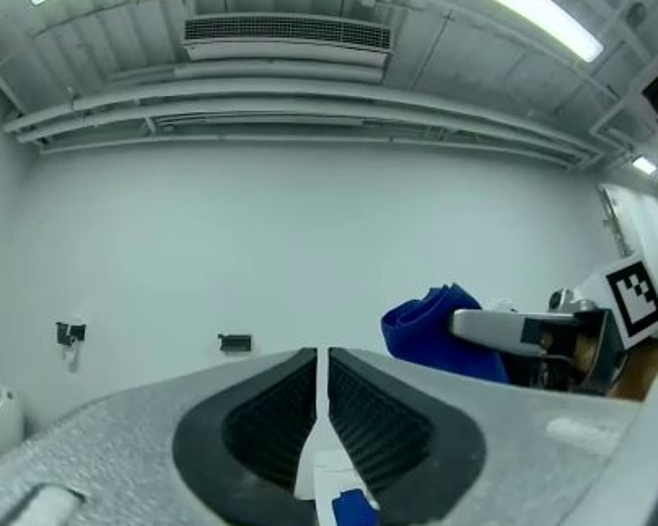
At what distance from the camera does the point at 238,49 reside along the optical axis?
1.107m

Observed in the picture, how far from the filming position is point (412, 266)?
5.403ft

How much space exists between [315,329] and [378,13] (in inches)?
80.74

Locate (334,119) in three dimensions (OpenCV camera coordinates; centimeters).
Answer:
(4.6, -111.9, 172.3)

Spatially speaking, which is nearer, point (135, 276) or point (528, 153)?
point (135, 276)

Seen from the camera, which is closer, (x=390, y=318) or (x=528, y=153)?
(x=390, y=318)

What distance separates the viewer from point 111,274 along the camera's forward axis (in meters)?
1.325

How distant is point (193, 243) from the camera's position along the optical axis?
4.819ft

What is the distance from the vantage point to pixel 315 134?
5.676 ft

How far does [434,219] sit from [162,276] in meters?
1.939

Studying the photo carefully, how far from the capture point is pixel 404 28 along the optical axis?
46.54 inches

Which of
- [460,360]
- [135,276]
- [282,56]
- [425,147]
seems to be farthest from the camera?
[425,147]

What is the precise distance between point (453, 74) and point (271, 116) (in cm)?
153.8

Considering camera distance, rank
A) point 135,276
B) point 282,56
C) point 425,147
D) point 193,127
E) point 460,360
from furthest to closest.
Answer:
point 425,147, point 193,127, point 135,276, point 282,56, point 460,360

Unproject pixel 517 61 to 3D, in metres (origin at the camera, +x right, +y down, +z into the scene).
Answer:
(1.567, -1.588, 1.304)

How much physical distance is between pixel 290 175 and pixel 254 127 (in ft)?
1.674

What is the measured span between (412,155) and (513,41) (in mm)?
1269

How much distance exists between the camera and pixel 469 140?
6.248ft

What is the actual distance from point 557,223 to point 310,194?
2558 millimetres

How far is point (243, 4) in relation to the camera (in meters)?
0.961

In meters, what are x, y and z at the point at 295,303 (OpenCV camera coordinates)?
(-0.199, 0.246, 1.474)

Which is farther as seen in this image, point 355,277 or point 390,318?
point 355,277

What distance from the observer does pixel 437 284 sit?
1639 millimetres
